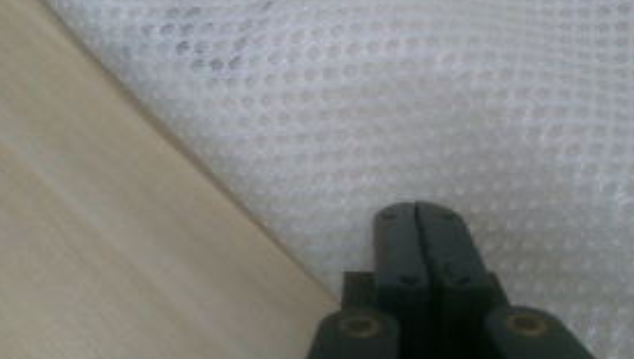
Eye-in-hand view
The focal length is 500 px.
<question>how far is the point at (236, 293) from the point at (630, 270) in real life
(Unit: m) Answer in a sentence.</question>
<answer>A straight line from the point at (630, 270) to the point at (236, 293) would be 0.087 m long.</answer>
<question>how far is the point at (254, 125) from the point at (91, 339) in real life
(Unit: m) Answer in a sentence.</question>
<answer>A straight line from the point at (91, 339) to the point at (254, 125) would be 0.066 m long.</answer>
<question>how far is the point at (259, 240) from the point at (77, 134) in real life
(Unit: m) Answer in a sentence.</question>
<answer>A straight line from the point at (77, 134) to the point at (259, 240) would be 0.061 m long.</answer>
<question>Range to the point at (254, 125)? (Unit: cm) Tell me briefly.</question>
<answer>The depth of the point at (254, 125) is 12.3 cm.</answer>
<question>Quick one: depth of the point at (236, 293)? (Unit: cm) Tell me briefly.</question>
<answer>The point at (236, 293) is at a depth of 12.5 cm.</answer>
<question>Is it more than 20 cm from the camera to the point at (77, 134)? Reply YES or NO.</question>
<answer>NO.</answer>
